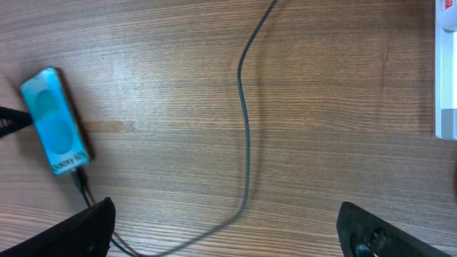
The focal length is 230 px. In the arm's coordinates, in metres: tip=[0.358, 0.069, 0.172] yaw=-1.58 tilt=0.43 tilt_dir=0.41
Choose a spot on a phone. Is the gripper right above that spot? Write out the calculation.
Phone: pixel (41, 89)
Spot straight below the gripper: (254, 151)
Offset right in the picture ≈ -0.303 m
Offset up in the picture ≈ 0.078 m
Picture right, in the arm's axes = (cos(yaw), sin(yaw)) = (cos(-1.58), sin(-1.58)) = (-0.009, -1.000)
Picture up, in the arm's axes = (-sin(yaw), cos(yaw)) = (1.000, -0.009)
Move = offset right × picture right + offset up × picture up = -0.303 × (-0.009, -1.000) + 0.078 × (1.000, -0.009) = (0.081, 0.302) m
New position = tip + move = (0.358, 0.069) + (0.081, 0.302) = (0.439, 0.371) m
Length of the move = √(0.081² + 0.302²) = 0.313 m
Lined up (within 0.02 m)? 0.313 ≥ 0.02, so no
